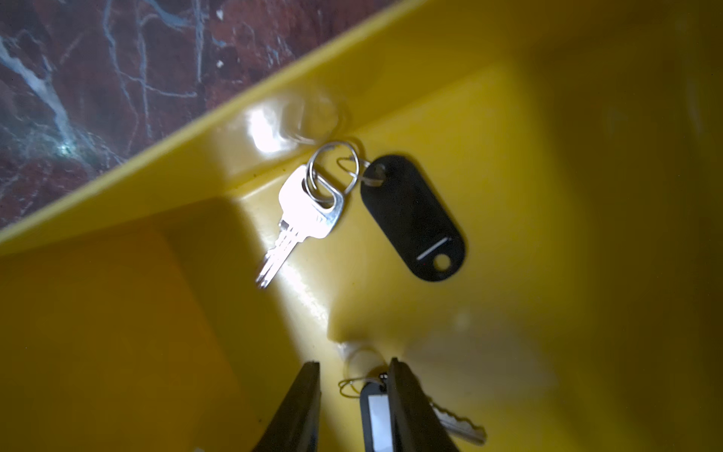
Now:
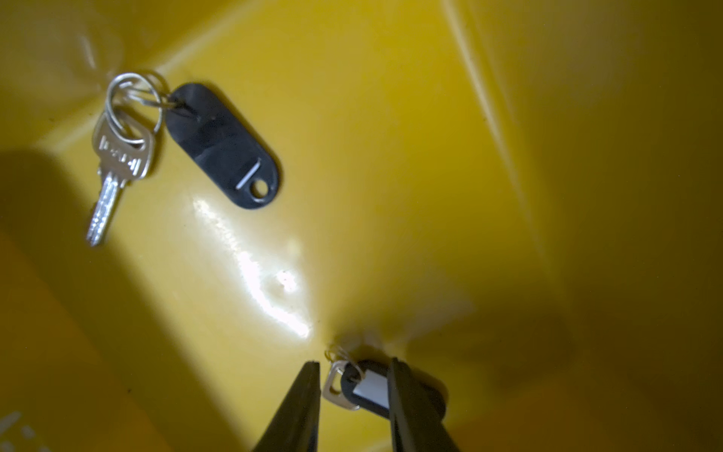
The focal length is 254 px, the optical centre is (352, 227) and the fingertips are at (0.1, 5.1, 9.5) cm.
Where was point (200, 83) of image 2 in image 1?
[401, 155]
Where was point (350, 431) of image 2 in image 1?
out of view
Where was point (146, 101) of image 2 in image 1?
[344, 166]
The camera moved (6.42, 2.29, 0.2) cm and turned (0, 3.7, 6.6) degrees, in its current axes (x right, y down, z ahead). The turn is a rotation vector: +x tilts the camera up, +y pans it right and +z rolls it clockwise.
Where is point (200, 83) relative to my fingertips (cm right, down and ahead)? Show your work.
Same point in image 1: (401, 155)
Lens distortion: small
Corrected for the turn = (401, 155) rotated by (0, -3.7, -6.6) degrees = (376, 151)
Shift in x = 376 − 200 = 176 px
Pixels from centre = 376 − 352 = 24 px
Depth = (focal length × move right − pixels from centre × move ahead) ÷ shift = (254 × 6.42 − 24 × 0.2) ÷ 176 = (1630.68 − 4.8) ÷ 176 = 1625.88 ÷ 176 = 9.2 cm
Right of the camera ≈ -5.6 cm
Down from the camera ≈ -4.9 cm
From the fingertips = (right, down, depth) − fingertips = (-5.6, -4.9, 9.2) − (0.1, 5.1, 9.5) = (-5.7, -10.0, -0.3) cm
Between the fingers? no
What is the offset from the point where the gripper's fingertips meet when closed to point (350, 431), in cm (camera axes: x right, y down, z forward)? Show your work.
Same point in image 1: out of view, so can't triangulate
Depth by eye ≈ 11.9 cm
Right of the camera ≈ -0.1 cm
Down from the camera ≈ 8.9 cm
From the fingertips = (right, down, depth) − fingertips = (-0.1, 8.9, 11.9) − (0.1, 5.1, 9.5) = (-0.2, 3.8, 2.4) cm
Between the fingers? no
